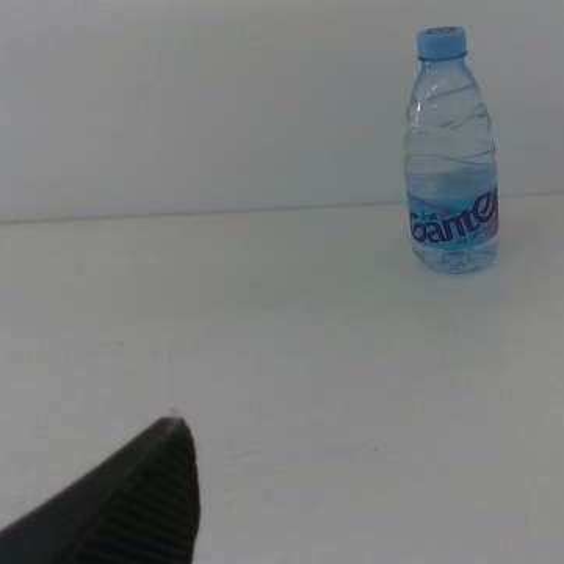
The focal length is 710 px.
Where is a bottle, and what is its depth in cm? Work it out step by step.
Pixel: (448, 132)
Endpoints: (406, 153), (494, 147)
Size in the image = √((494 - 406)² + (153 - 147)²) = 88 px
Real size ≈ 5.9 cm
Depth = focal length × real size / size in the image = 710 × 5.9 / 88 = 47.6 cm
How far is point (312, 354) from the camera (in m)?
0.45
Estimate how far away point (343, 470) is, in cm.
35.6
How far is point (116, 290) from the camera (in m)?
0.54
